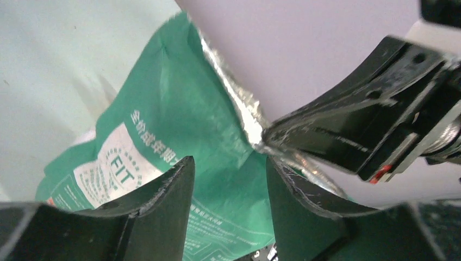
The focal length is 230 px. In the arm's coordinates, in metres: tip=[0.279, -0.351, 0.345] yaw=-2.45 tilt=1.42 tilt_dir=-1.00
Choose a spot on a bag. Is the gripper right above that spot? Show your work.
Bag: at (168, 119)
Spot straight below the gripper: (213, 168)
Offset right in the picture ≈ -0.039 m
Offset up in the picture ≈ 0.023 m
Picture right, in the arm's axes = (cos(yaw), sin(yaw)) = (cos(-2.45), sin(-2.45)) = (-0.770, -0.638)
Picture up, in the arm's axes = (-sin(yaw), cos(yaw)) = (0.638, -0.770)
Move = offset right × picture right + offset up × picture up = -0.039 × (-0.770, -0.638) + 0.023 × (0.638, -0.770) = (0.045, 0.007) m
New position = tip + move = (0.279, -0.351) + (0.045, 0.007) = (0.324, -0.344) m
Length of the move = √(0.045² + 0.007²) = 0.046 m
Lined up (within 0.02 m)? 0.046 ≥ 0.02, so no
